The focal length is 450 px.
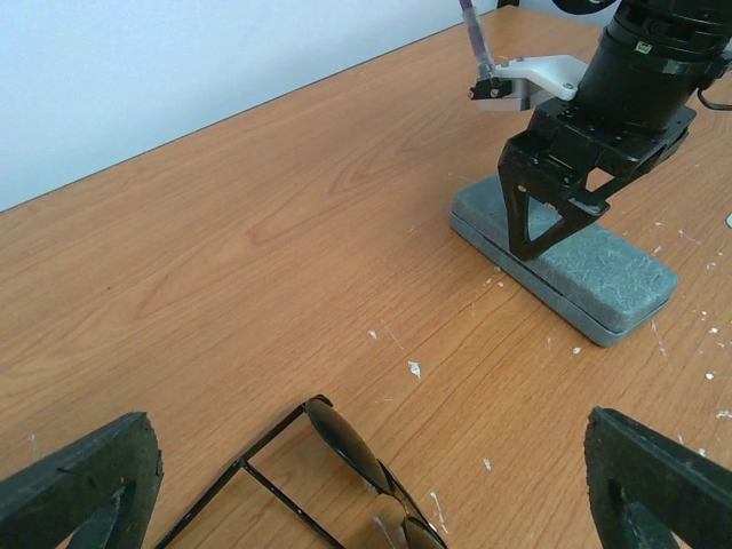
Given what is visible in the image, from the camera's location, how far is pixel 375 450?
0.832 ft

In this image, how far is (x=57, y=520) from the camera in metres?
0.066

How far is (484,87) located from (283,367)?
0.232 m

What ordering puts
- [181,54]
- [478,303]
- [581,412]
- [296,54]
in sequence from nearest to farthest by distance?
[581,412]
[478,303]
[181,54]
[296,54]

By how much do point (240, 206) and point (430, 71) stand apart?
352 millimetres

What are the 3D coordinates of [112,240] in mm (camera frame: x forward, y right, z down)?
(381, -214, -30)

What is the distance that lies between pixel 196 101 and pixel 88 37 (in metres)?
0.127

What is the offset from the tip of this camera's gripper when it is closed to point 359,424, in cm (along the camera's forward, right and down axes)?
(16.9, -0.3, 5.3)

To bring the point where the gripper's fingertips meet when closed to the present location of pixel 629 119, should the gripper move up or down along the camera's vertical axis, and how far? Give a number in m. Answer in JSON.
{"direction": "up", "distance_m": 0.121}

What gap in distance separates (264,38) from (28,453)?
0.492 m

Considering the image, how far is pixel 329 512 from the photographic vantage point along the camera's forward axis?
0.758 ft

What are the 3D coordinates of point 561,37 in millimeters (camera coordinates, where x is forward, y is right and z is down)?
(682, 306, -367)

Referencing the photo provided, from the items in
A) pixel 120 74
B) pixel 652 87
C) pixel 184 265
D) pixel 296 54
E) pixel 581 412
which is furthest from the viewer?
pixel 296 54

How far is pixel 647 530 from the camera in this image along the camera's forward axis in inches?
3.12

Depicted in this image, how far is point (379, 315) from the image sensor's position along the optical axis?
0.320m

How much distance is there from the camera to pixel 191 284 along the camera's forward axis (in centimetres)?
34.4

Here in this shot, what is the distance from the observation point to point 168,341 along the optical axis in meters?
0.308

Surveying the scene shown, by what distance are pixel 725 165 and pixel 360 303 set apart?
40.0 centimetres

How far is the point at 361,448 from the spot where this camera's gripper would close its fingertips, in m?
0.144

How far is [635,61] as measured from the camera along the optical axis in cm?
22.4

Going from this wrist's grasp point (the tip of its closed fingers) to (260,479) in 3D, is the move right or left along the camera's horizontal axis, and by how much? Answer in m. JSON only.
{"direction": "left", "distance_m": 0.053}

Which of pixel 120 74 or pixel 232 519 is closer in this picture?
pixel 232 519

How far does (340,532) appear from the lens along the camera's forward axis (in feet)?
0.737

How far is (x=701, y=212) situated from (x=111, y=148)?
58.6cm

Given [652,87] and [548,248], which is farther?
[548,248]

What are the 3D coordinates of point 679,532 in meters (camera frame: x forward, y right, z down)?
(0.066, 0.047, 0.038)

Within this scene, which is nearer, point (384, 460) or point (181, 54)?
point (384, 460)
